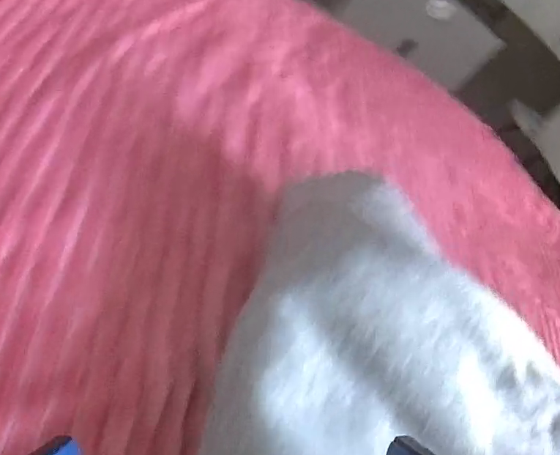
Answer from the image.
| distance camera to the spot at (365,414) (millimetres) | 202 |
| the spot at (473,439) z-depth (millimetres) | 210 |
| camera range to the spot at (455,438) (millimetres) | 207 |
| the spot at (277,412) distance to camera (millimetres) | 190 |
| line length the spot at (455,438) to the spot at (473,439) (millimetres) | 10 |
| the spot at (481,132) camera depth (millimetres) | 613 |
